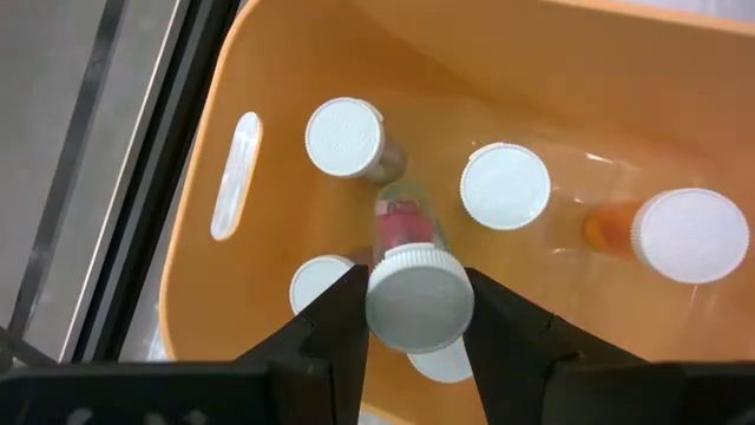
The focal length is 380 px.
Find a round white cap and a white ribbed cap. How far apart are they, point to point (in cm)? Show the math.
Round white cap: at (420, 295), depth ≈ 9.4 cm
White ribbed cap: at (319, 273), depth ≈ 13.2 cm
Difference in the image plane ≈ 3.1 cm
Depth difference = 13.2 - 9.4 = 3.8 cm
Distance = √(difference in the image plane² + depth difference²) = √(3.1² + 3.8²) = 4.9 cm
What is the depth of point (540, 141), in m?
0.172
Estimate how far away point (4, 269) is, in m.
1.390
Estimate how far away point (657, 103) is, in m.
0.124
